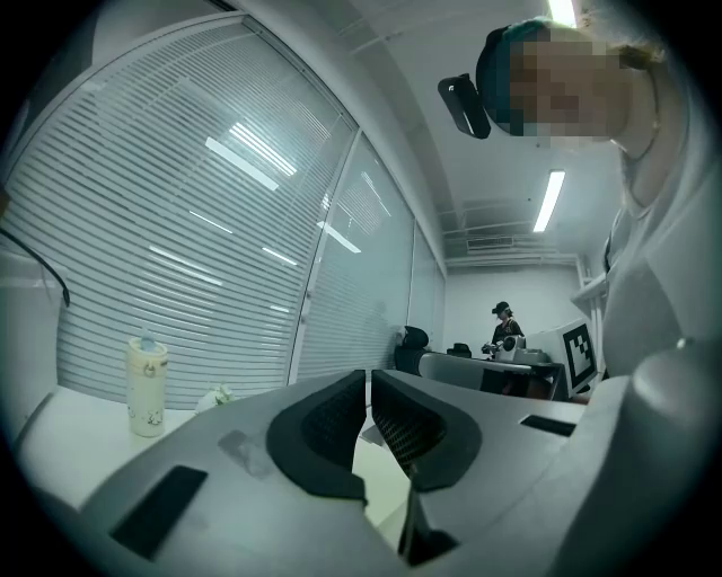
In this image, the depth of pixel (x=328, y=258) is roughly 74.0 cm.
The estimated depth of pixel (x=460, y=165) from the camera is 185.2 cm.
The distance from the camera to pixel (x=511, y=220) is 245.7 cm.
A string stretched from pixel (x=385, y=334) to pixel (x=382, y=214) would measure 85.9 cm.
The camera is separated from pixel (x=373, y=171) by 109.2 cm.
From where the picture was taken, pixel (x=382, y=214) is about 117.6 cm away.
